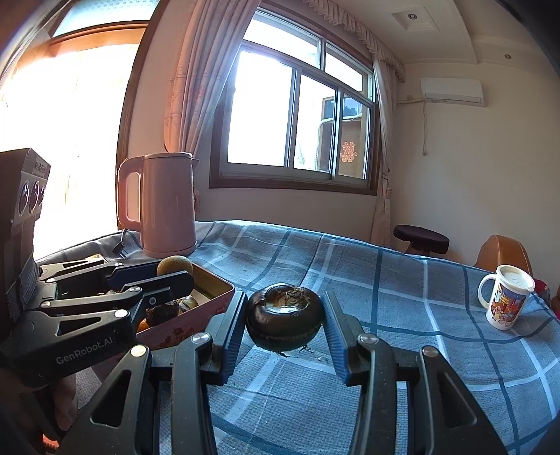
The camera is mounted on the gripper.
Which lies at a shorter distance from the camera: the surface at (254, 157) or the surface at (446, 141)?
The surface at (254, 157)
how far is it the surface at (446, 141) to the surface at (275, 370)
8.6 feet
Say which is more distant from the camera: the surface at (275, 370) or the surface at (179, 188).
The surface at (179, 188)
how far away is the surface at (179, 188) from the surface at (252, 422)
1.4 feet
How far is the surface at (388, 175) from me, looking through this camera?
7.0 feet
